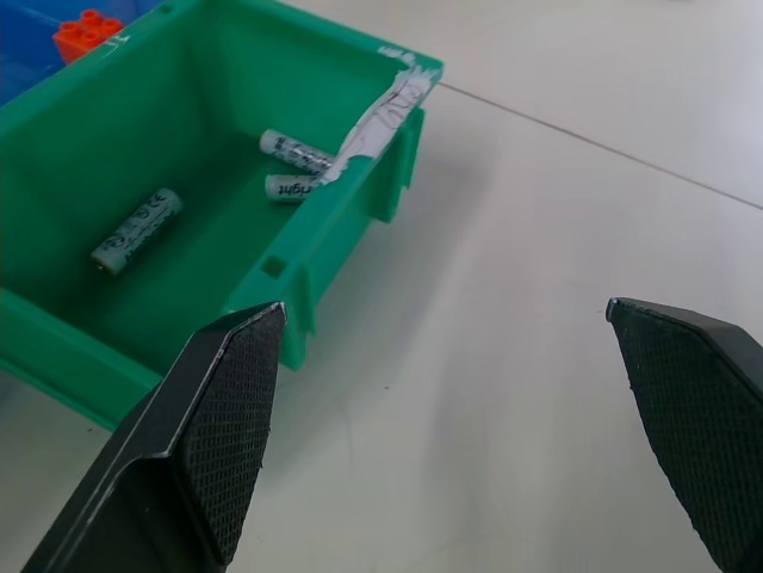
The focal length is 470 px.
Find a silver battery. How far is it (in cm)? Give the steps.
Position in the image: (112, 256)
Edge pixels: (100, 267), (174, 193)
Size in the image = √((174 - 100)² + (267 - 193)²) = 105 px
Actual size ≈ 5.0 cm
Depth = focal length × actual size / size in the image = 470 × 5.0 / 105 = 22.4 cm
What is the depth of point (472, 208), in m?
0.255
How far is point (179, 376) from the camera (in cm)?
6.7
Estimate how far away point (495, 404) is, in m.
0.198
